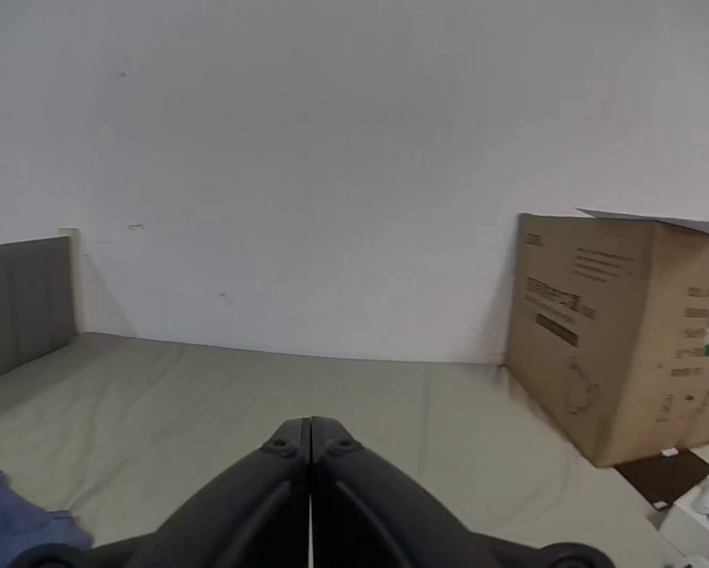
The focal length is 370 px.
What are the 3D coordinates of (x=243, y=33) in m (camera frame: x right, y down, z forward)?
(-0.333, -0.800, 0.972)

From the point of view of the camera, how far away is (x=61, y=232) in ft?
3.462

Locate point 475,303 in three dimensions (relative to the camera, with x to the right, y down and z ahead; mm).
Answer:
(390, 64, 1167)

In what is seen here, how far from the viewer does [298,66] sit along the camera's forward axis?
100.5 cm

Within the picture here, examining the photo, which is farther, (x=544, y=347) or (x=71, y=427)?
(x=544, y=347)

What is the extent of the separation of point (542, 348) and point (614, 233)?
399mm

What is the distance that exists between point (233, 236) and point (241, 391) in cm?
48.4

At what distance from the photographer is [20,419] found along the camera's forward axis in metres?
0.539

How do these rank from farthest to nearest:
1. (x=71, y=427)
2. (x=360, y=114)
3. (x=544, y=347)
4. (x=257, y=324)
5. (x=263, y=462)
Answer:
1. (x=257, y=324)
2. (x=360, y=114)
3. (x=544, y=347)
4. (x=71, y=427)
5. (x=263, y=462)

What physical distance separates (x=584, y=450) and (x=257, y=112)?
4.071 feet

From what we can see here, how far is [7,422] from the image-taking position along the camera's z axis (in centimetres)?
51.0

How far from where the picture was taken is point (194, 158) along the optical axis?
1.047m

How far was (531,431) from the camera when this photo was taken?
2.509ft

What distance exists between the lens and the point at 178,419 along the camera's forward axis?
27.56 inches

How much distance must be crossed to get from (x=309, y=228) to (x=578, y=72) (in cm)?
108.1

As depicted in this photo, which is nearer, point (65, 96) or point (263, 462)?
point (263, 462)

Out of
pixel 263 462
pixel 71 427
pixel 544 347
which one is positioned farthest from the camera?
pixel 544 347

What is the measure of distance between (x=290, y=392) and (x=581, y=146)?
1.190m

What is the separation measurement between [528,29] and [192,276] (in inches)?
55.26

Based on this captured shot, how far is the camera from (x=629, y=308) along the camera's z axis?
604 millimetres

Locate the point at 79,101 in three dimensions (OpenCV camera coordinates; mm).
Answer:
(-973, -660, 980)

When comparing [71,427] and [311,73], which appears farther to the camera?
[311,73]

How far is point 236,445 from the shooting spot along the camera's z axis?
64.9cm
